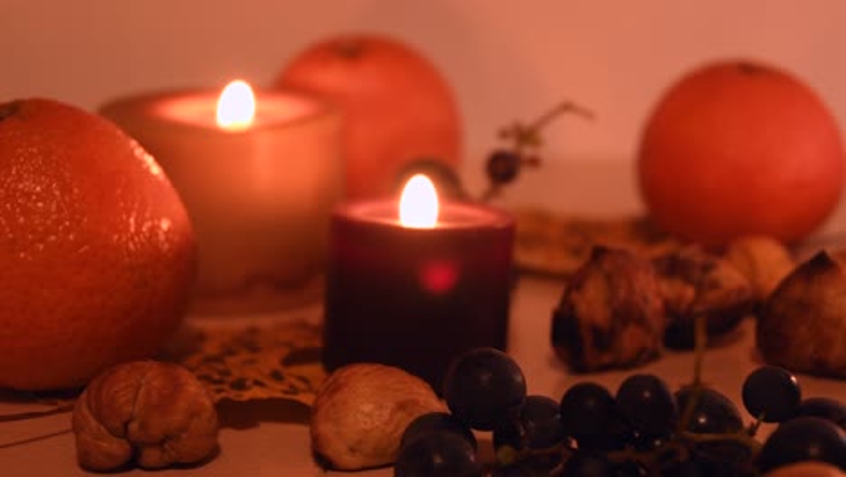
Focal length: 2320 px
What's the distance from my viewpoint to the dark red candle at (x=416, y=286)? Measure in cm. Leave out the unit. 57.5
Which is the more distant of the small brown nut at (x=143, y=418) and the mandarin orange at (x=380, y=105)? mandarin orange
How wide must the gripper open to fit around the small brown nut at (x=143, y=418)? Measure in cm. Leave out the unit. 3.2
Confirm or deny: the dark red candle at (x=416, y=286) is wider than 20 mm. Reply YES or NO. YES
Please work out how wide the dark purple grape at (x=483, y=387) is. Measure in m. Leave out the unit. 0.018
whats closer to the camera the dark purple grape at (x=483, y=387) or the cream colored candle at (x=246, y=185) dark purple grape
